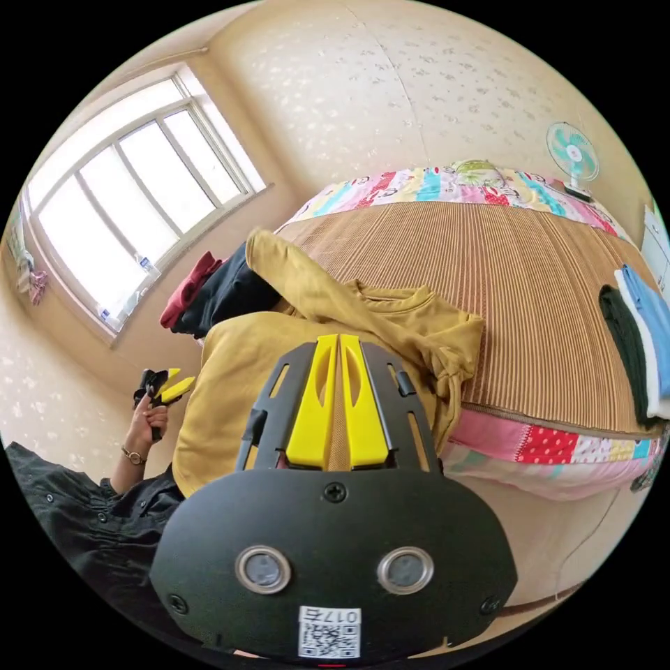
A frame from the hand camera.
(1) What is the depth value of the spot at pixel (464, 257)?
a. 0.45 m
b. 0.18 m
c. 0.28 m
d. 0.11 m
Solution: a.
(2) Compute the depth of the spot at pixel (348, 174) in camera coordinates.
a. 6.63 m
b. 3.05 m
c. 1.41 m
Solution: c.
(3) Estimate the distance from the camera to the spot at pixel (269, 202).
a. 0.93 m
b. 1.55 m
Solution: b.
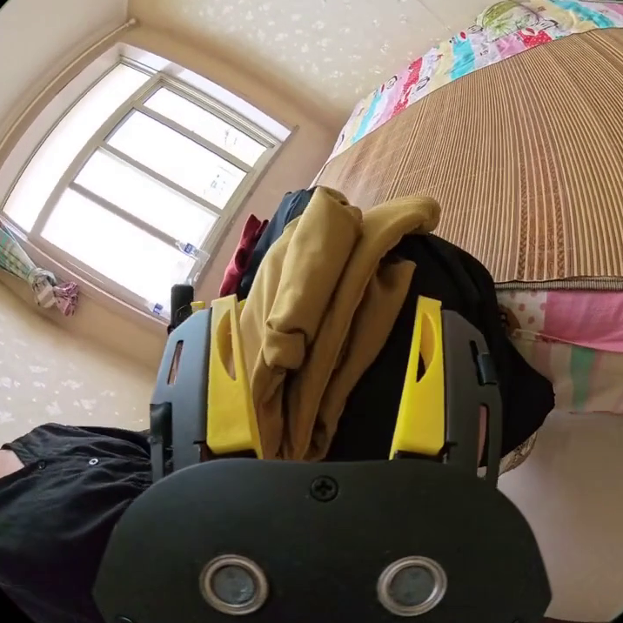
(4) What is the depth value of the spot at pixel (498, 346)?
a. 0.44 m
b. 0.13 m
c. 0.23 m
Solution: c.
(5) Compute the depth of the spot at pixel (130, 277) in camera coordinates.
a. 1.09 m
b. 1.57 m
Solution: b.
(6) Estimate the distance from the camera to the spot at pixel (482, 164).
a. 0.62 m
b. 0.36 m
Solution: b.
